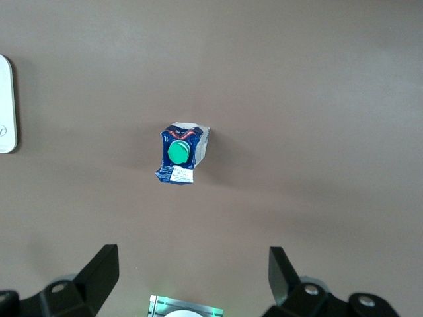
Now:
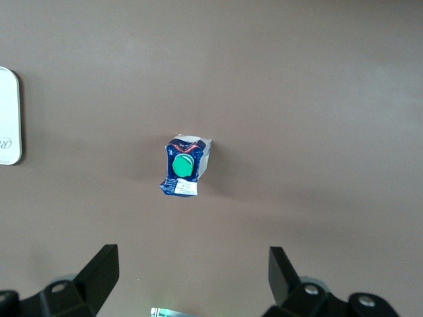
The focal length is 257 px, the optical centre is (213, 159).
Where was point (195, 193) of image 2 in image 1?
[191, 180]
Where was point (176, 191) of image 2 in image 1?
[171, 178]
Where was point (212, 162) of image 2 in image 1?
[210, 150]
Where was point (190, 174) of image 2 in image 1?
[185, 161]
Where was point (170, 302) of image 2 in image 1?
[169, 290]
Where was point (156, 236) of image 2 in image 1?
[154, 225]
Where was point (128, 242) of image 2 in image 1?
[126, 231]
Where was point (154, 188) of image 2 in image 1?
[150, 176]
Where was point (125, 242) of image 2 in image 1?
[122, 229]
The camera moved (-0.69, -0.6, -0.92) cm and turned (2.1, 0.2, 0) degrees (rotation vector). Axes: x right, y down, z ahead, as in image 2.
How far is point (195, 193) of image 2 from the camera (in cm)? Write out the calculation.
Same point in image 1: (191, 180)
Lens distortion: small
Corrected for the turn = (191, 180) rotated by (-2.1, -0.2, 0) degrees = (190, 190)
Shift in x = 190 - 195 = -5 px, too small to triangulate
Depth by eye ~ 39.3 cm
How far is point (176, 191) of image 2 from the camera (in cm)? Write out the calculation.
Same point in image 1: (171, 178)
Lens distortion: small
Corrected for the turn = (171, 178) rotated by (-2.1, -0.2, 0) degrees = (170, 188)
Shift in x = 170 - 176 = -6 px, too small to triangulate
Depth by eye ~ 39.4 cm
